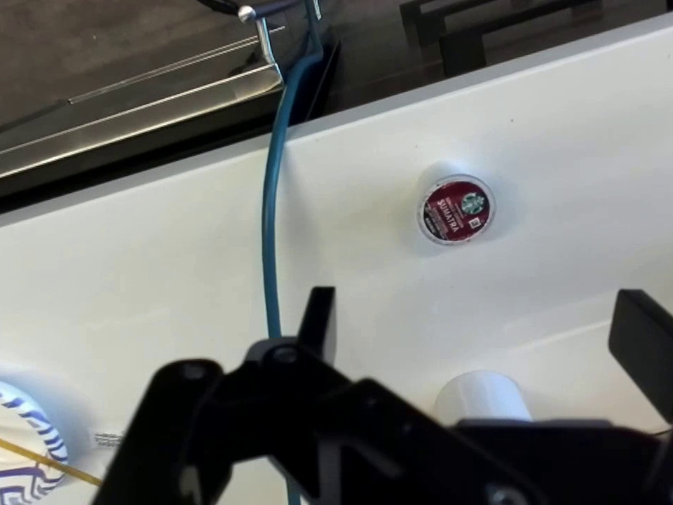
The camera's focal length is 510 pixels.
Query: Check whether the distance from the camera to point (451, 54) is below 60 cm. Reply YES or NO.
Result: YES
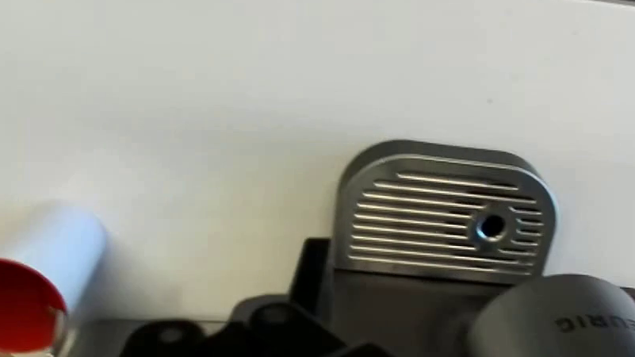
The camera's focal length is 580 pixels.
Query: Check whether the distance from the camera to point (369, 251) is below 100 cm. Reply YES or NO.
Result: YES
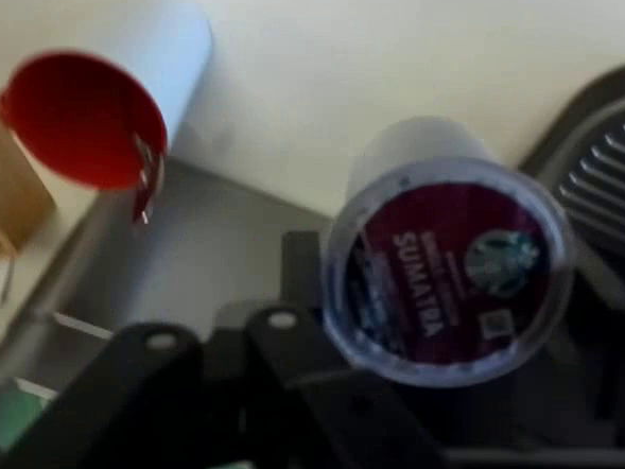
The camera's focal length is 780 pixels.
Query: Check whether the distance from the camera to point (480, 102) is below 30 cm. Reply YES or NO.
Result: NO
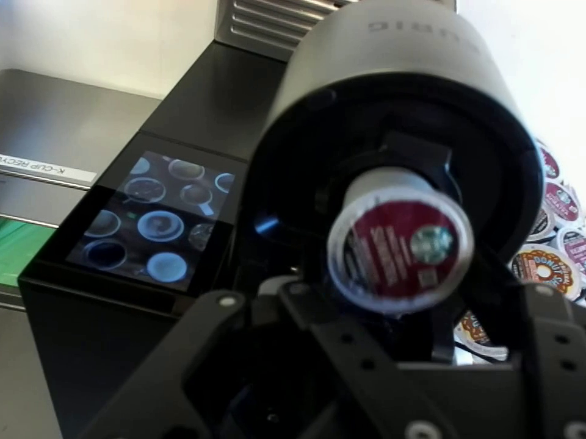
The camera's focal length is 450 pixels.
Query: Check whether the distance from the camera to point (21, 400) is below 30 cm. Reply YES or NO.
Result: NO
